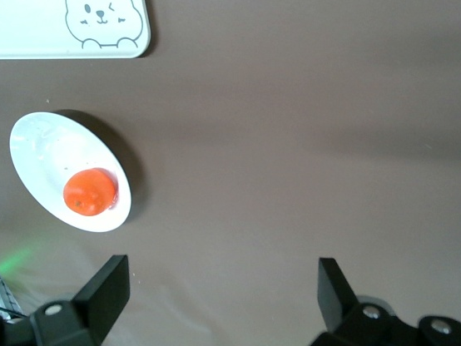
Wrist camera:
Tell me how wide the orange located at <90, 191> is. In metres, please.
I'd estimate 0.081 m.
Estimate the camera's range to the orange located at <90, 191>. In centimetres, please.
The camera is 49.5 cm from the orange located at <90, 191>.
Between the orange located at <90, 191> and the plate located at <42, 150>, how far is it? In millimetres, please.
My estimate is 130 mm.
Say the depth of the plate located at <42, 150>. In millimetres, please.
It's 540 mm away.
